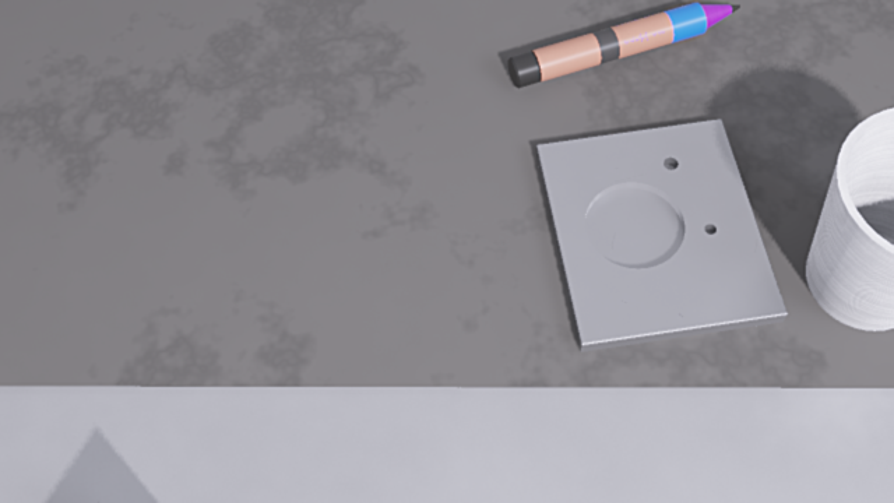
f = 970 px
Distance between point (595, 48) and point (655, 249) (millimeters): 110 mm
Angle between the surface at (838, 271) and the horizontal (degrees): 82°
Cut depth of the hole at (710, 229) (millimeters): 6 mm
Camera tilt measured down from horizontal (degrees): 62°
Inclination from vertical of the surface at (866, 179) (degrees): 8°
